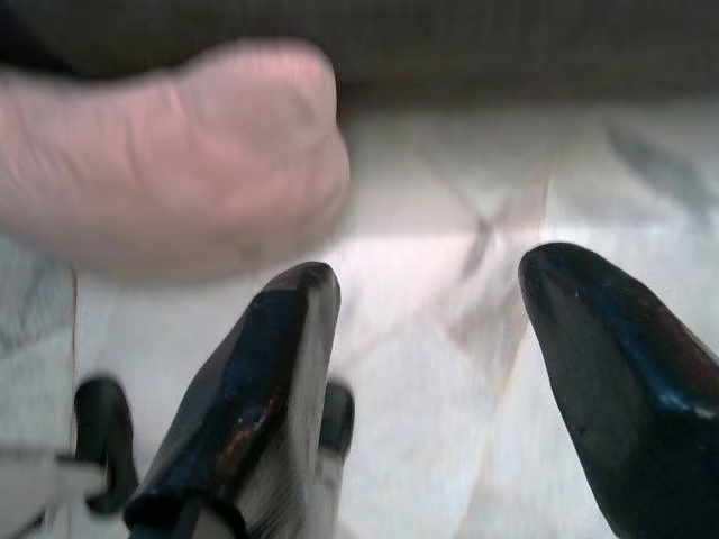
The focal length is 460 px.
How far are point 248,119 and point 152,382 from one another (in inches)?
17.43

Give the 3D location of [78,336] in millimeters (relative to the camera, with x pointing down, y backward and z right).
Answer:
(109, -666, -409)

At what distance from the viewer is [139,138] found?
15.86 inches

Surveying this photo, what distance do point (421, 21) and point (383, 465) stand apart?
1.813ft

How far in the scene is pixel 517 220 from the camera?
711mm

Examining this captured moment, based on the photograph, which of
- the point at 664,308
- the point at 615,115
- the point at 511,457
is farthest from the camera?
the point at 615,115

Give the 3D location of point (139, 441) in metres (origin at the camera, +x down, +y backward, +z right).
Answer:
(0.256, -0.649, -0.311)

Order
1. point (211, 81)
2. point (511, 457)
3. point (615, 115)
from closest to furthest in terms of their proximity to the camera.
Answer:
point (211, 81) < point (511, 457) < point (615, 115)

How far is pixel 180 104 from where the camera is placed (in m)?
0.40

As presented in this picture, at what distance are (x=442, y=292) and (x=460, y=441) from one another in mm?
214

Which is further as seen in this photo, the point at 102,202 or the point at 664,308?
the point at 102,202

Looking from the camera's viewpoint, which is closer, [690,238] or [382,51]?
[382,51]

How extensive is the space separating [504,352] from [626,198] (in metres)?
0.33

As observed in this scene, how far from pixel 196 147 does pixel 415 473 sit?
1.687 ft

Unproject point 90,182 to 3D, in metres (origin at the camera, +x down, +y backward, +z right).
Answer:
(-0.072, -0.416, -0.244)

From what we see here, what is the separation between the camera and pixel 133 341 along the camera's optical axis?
2.183 ft

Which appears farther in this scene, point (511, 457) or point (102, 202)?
point (511, 457)

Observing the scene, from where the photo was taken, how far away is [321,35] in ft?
1.29

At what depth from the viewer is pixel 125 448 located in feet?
2.09

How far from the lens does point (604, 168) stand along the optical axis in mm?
750

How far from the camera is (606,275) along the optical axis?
76mm

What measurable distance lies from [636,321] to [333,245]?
627 mm

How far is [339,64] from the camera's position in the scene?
1.455 ft
